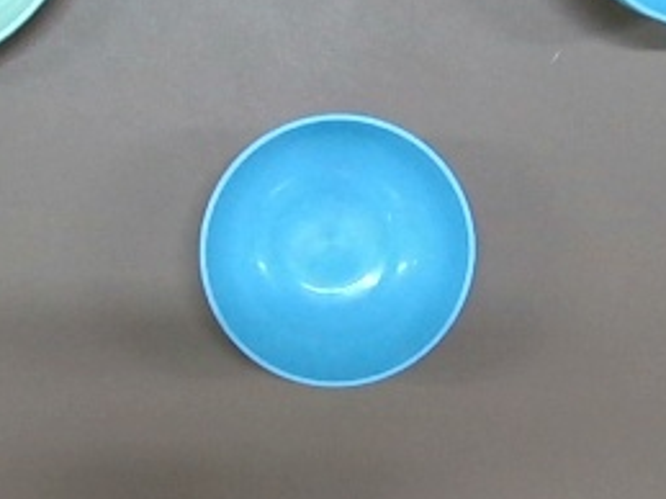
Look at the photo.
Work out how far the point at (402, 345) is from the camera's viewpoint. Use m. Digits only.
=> 0.509
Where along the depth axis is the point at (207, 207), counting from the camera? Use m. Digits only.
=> 0.537
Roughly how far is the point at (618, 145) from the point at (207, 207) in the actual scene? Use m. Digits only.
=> 0.225
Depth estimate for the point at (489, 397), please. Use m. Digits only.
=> 0.563
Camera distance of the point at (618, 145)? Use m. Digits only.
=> 0.553
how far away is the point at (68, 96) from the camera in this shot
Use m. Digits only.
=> 0.524
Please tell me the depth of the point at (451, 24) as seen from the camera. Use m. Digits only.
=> 0.538
